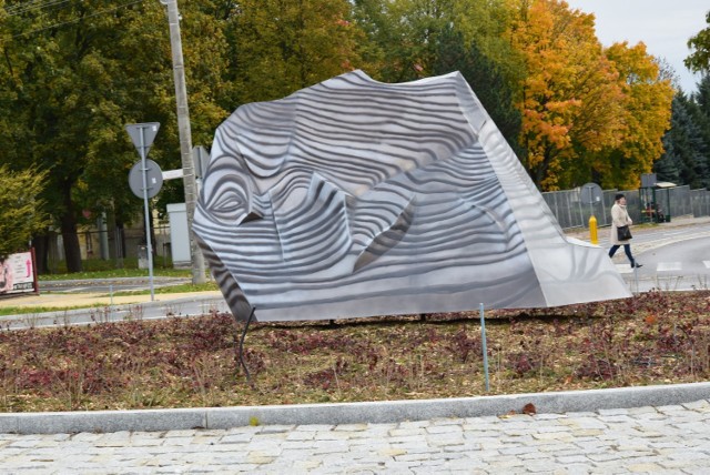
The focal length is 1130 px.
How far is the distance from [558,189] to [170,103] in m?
39.0

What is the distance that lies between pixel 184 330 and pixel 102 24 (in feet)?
92.1

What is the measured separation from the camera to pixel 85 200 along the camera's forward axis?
4784 centimetres

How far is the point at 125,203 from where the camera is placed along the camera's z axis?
44.3 metres

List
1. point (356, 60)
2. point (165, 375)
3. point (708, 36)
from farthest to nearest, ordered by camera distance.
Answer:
1. point (356, 60)
2. point (708, 36)
3. point (165, 375)

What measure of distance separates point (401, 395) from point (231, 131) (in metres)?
6.44

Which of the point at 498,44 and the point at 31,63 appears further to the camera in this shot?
the point at 498,44

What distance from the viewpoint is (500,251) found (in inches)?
500

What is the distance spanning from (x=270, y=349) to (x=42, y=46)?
1220 inches

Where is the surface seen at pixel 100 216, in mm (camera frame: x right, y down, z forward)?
(-11702, -943, 51781)

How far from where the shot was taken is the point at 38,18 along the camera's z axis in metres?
39.9

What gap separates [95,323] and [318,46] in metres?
34.7

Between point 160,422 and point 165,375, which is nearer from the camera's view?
point 160,422

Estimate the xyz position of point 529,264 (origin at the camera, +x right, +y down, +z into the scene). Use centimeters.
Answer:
(194, 30, 1250)

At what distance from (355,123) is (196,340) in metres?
3.34

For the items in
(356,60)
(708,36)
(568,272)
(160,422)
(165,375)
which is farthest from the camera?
(356,60)

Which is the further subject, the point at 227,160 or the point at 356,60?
the point at 356,60

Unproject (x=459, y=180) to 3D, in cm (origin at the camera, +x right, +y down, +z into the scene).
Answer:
(123, -67, 1322)

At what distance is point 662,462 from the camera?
22.1ft

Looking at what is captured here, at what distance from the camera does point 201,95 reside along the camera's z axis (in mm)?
41438

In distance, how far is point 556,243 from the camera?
42.7 ft

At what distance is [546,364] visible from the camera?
9992 mm

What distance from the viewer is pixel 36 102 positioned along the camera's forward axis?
41.6m
